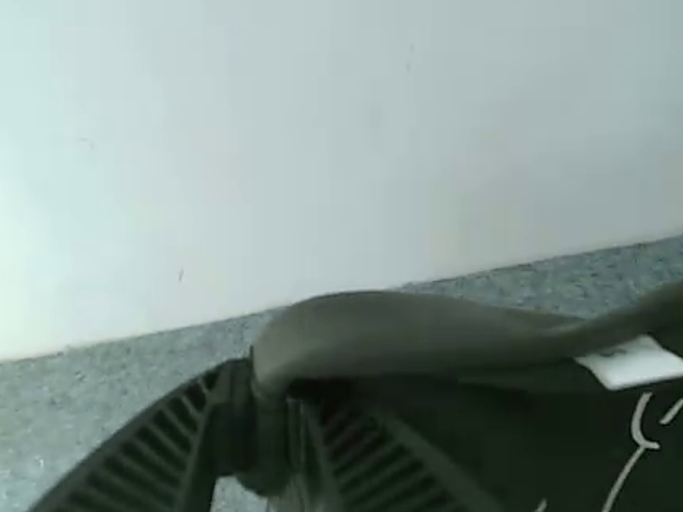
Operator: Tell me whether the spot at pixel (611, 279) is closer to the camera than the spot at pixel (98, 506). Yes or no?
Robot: No
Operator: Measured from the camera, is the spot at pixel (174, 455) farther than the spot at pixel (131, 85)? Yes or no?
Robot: No
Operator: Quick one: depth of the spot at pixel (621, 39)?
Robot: Close to 462 millimeters.
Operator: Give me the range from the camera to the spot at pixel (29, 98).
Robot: The depth is 444 millimeters.
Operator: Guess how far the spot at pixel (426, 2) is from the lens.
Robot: 433 millimeters.
